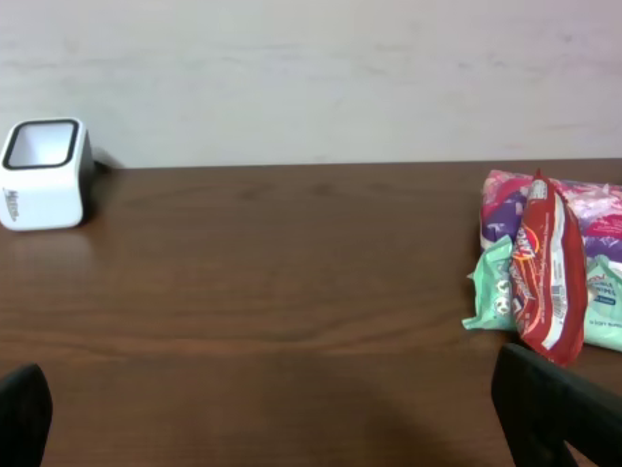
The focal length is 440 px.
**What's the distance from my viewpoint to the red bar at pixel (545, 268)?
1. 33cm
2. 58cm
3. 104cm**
1

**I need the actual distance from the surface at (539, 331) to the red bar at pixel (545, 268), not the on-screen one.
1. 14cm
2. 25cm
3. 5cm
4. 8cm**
3

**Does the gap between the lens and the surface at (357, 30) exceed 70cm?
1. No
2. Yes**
1

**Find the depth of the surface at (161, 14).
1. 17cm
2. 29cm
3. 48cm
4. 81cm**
3

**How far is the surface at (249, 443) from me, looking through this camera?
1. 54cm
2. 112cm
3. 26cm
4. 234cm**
3

